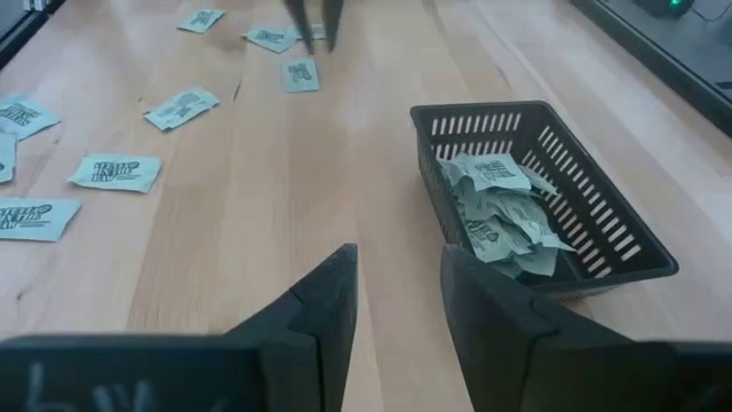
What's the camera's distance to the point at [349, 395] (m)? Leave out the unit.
0.195
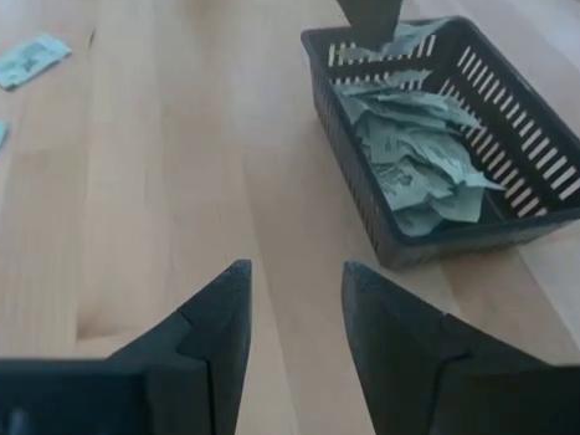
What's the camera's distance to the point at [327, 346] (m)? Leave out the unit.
0.192
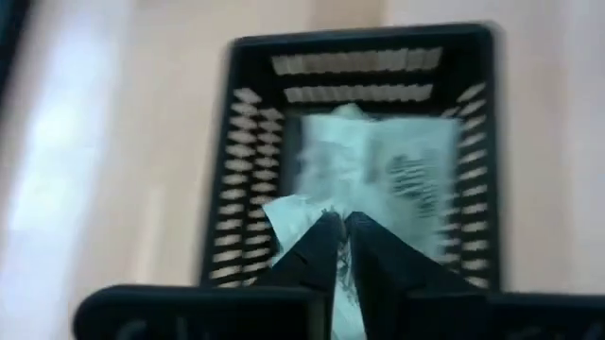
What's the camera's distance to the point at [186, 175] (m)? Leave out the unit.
0.194
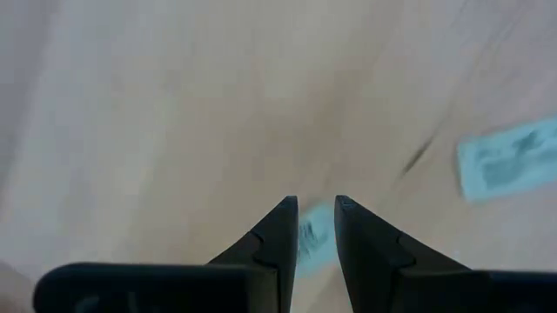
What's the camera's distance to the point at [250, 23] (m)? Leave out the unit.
0.165
